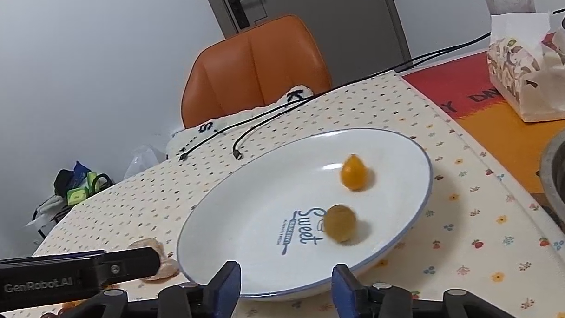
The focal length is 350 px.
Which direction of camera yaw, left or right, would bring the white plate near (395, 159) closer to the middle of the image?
right
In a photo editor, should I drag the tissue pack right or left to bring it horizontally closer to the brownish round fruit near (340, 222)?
left
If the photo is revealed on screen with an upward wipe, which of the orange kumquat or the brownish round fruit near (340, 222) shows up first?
the brownish round fruit
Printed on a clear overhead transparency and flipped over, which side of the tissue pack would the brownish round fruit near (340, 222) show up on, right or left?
right
